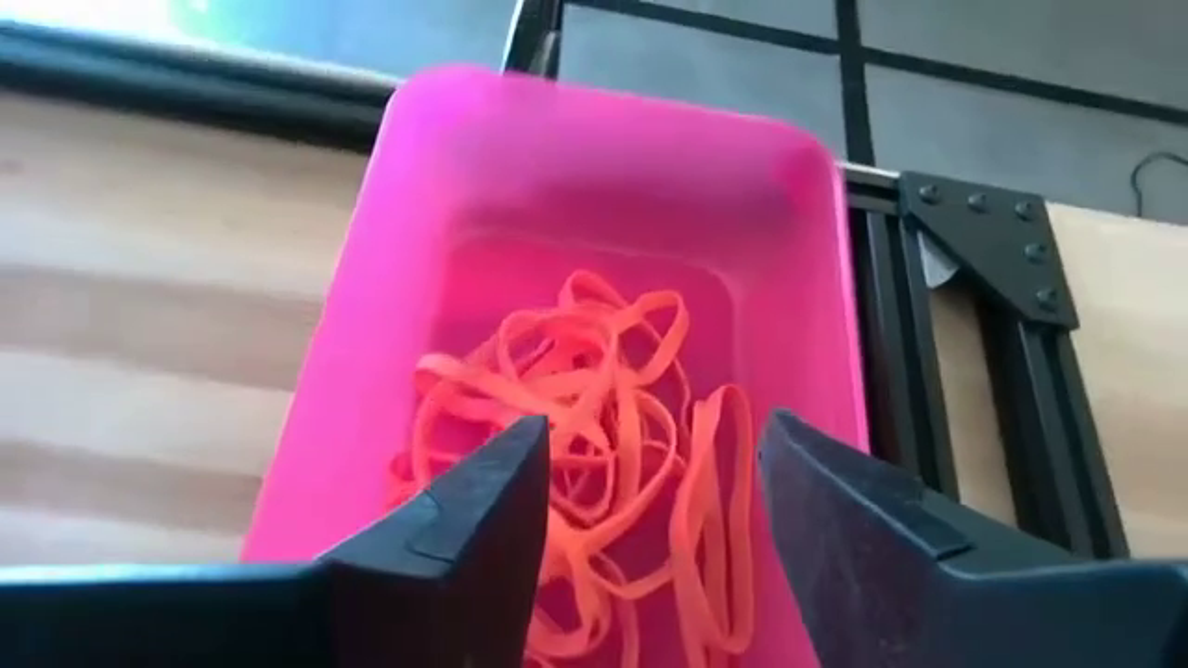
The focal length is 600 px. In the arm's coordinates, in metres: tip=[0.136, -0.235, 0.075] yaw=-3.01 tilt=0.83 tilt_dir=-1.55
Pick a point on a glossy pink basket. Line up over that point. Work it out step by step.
Glossy pink basket: pixel (542, 179)
Going straight down, the gripper lands at: (616, 508)
Error right in the picture ≈ -0.025 m
Error up in the picture ≈ 0.099 m
Picture right, in the arm's axes = (cos(yaw), sin(yaw)) = (cos(-3.01), sin(-3.01)) = (-0.991, -0.131)
Picture up, in the arm's axes = (-sin(yaw), cos(yaw)) = (0.131, -0.991)
Move = error right × picture right + error up × picture up = -0.025 × (-0.991, -0.131) + 0.099 × (0.131, -0.991) = (0.038, -0.095) m
New position = tip + move = (0.136, -0.235) + (0.038, -0.095) = (0.174, -0.330) m
Length of the move = √(0.038² + (-0.095)²) = 0.102 m
Lined up before moving (within 0.02 m)? 0.102 ≥ 0.02, so no
